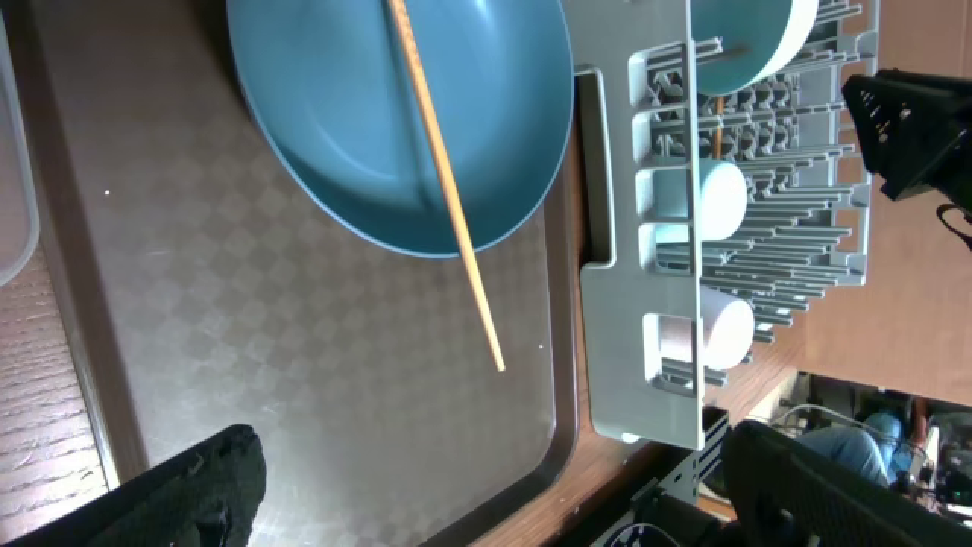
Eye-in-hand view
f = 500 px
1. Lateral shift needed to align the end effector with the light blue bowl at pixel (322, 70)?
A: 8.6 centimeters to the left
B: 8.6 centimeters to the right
A
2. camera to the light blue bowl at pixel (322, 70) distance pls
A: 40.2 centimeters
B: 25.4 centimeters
B
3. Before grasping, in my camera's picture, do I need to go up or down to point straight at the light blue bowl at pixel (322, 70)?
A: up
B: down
A
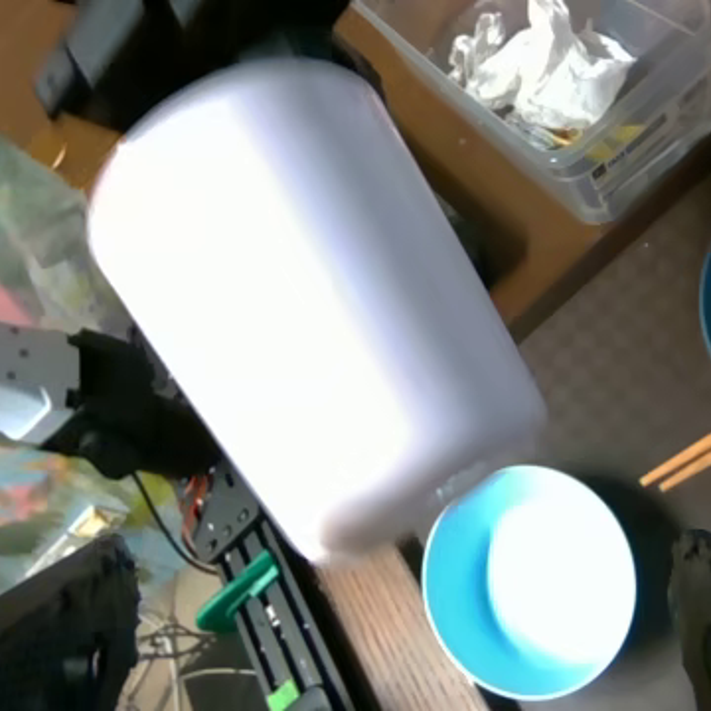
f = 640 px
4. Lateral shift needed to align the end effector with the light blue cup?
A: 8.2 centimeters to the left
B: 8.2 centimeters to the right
B
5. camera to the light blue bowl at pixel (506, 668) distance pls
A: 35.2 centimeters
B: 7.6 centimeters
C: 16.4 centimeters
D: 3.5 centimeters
A
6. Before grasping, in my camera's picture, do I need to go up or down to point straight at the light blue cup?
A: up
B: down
B
